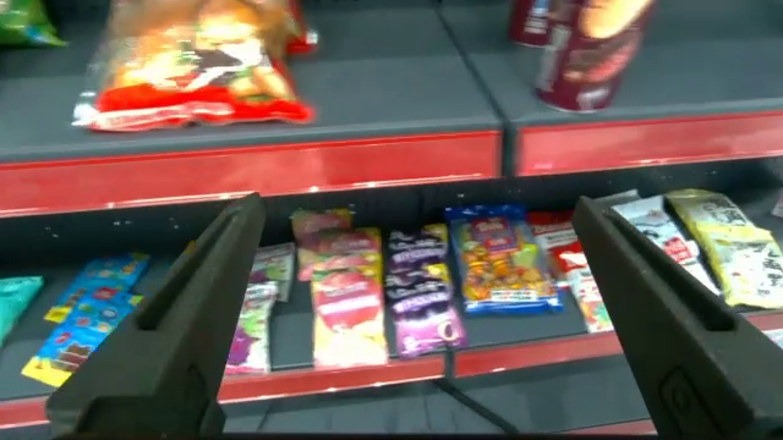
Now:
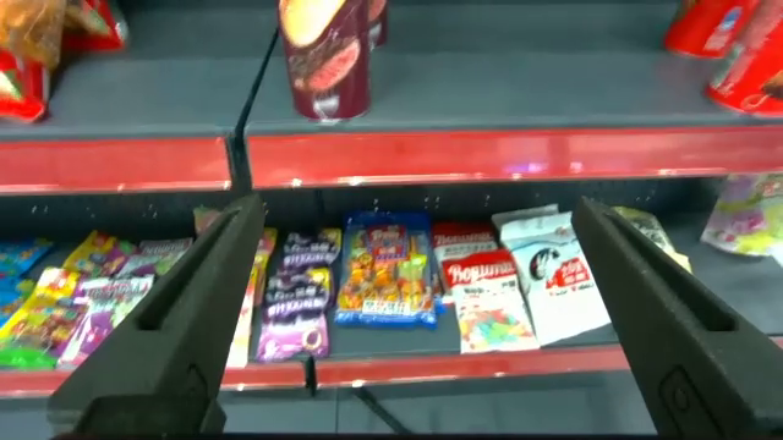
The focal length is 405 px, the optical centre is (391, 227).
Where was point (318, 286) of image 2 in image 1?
[437, 281]
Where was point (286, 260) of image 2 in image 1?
[397, 258]
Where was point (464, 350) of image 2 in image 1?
[592, 330]
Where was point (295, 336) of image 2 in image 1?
[431, 330]
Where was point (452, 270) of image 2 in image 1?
[564, 256]
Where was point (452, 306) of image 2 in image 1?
[567, 290]
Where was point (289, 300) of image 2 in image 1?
[413, 295]
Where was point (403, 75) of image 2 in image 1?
hidden
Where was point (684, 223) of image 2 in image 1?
[750, 200]
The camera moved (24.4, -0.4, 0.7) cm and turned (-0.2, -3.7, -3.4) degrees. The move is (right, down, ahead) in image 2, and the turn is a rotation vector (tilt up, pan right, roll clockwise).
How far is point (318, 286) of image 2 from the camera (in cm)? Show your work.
In image 1: (437, 281)
Lens distortion: small
Corrected for the turn = (437, 281) rotated by (0.2, 3.7, 3.4) degrees = (460, 283)
Disparity in x = 460 − 318 = 142 px
Pixels from centre = 460 − 391 = 69 px
Depth = (focal length × move right − pixels from centre × move ahead) / disparity = (405 × 24.4 − 69 × 0.7) / 142 = (9882 − 48.3) / 142 = 9833.7 / 142 = 69.3 cm
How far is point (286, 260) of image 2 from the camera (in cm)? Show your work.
In image 1: (397, 258)
Lens distortion: small
Corrected for the turn = (397, 258) rotated by (0.2, 3.7, 3.4) degrees = (421, 258)
Disparity in x = 421 − 286 = 135 px
Pixels from centre = 421 − 391 = 30 px
Depth = (focal length × move right − pixels from centre × move ahead) / disparity = (405 × 24.4 − 30 × 0.7) / 135 = (9882 − 21) / 135 = 9861 / 135 = 73.0 cm
